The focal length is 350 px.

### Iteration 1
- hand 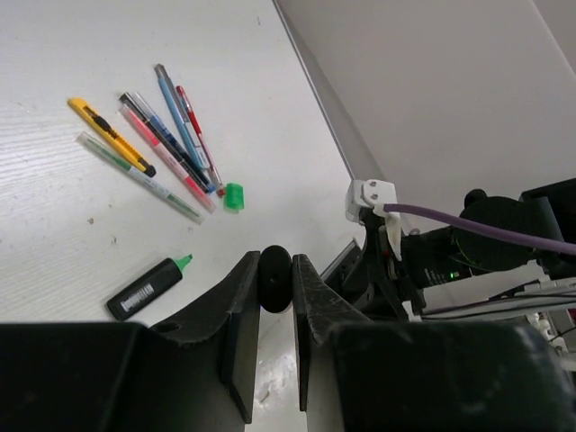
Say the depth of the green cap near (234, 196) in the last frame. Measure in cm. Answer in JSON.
{"value_cm": 46.1}

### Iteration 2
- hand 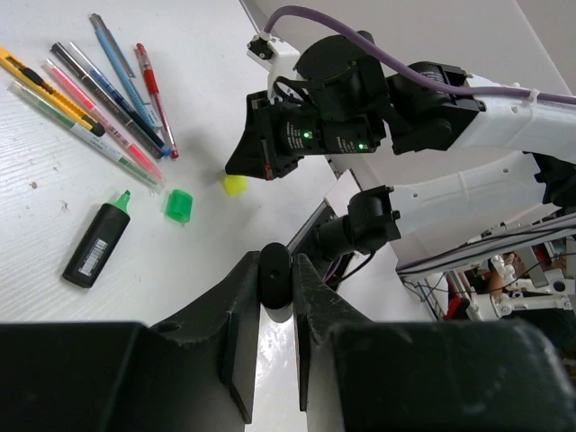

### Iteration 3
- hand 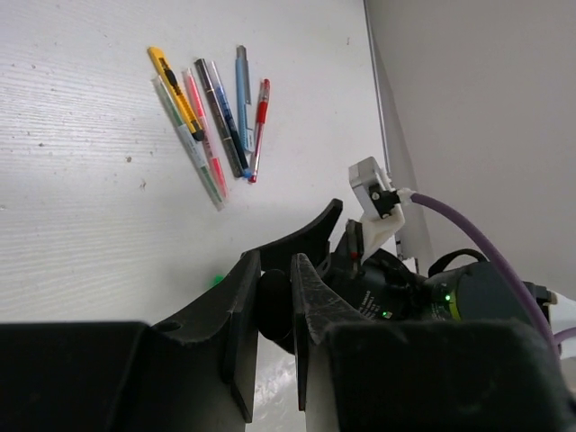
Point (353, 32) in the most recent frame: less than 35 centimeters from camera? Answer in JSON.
{"value": false}
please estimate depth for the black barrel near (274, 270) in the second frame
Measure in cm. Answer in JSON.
{"value_cm": 12.9}
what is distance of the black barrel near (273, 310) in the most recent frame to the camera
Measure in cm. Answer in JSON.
{"value_cm": 12.3}
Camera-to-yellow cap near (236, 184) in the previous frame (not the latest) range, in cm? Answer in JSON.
{"value_cm": 48.1}
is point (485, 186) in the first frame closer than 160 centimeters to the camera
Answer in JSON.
{"value": true}
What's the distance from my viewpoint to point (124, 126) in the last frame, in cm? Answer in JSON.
{"value_cm": 32.8}
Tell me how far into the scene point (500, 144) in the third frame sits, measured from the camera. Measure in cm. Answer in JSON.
{"value_cm": 71.1}
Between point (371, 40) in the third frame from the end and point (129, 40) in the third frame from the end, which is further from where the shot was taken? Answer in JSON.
{"value": "point (371, 40) in the third frame from the end"}
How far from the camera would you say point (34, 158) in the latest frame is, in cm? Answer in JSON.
{"value_cm": 27.2}
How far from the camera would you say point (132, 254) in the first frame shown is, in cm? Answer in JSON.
{"value_cm": 34.1}
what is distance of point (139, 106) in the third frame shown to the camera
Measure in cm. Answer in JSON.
{"value_cm": 34.2}
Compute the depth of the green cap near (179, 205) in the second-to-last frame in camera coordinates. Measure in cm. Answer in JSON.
{"value_cm": 38.3}
